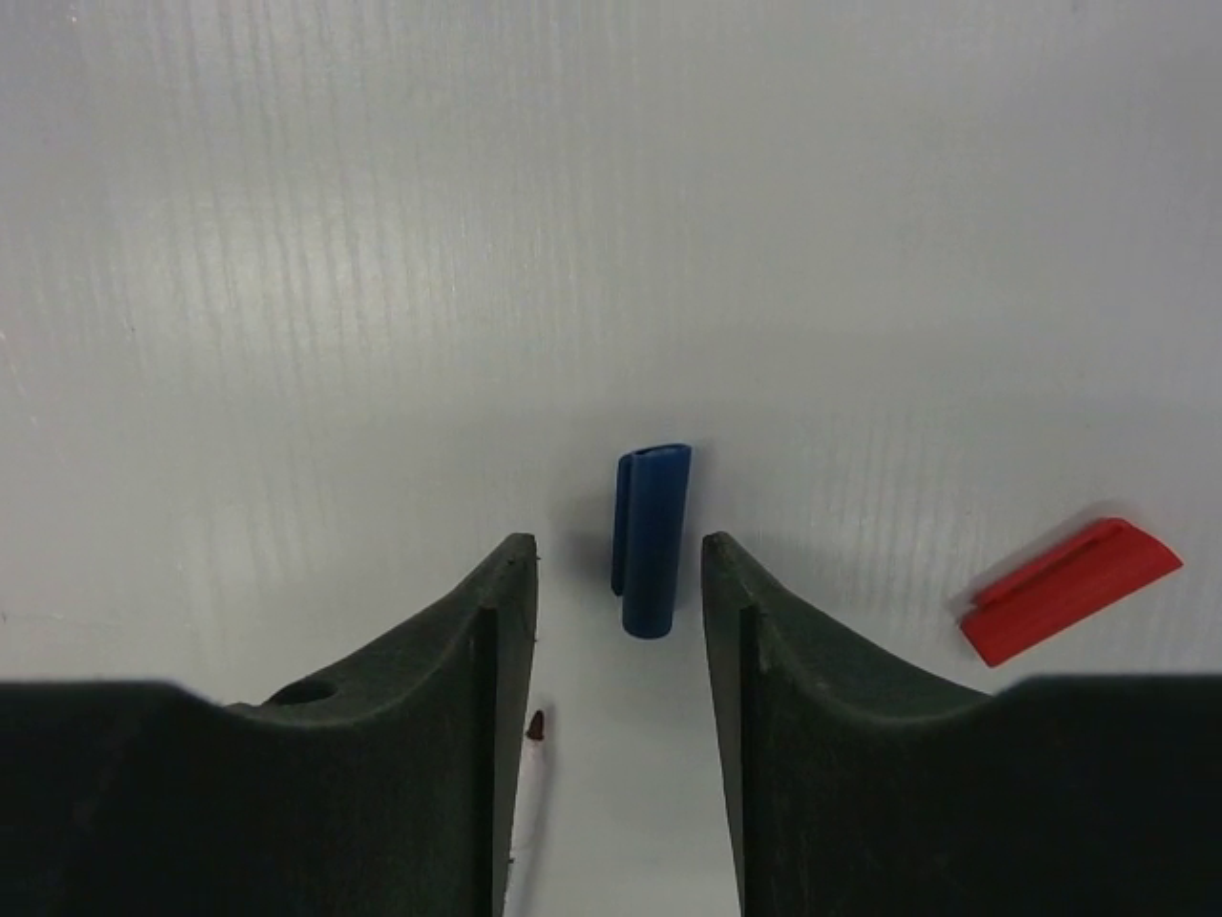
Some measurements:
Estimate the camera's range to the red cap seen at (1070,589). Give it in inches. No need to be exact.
About 6 inches.

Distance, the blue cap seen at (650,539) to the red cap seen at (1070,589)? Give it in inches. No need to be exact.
Straight line: 3 inches.

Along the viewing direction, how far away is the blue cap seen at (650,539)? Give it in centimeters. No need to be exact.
Maybe 15 centimeters.

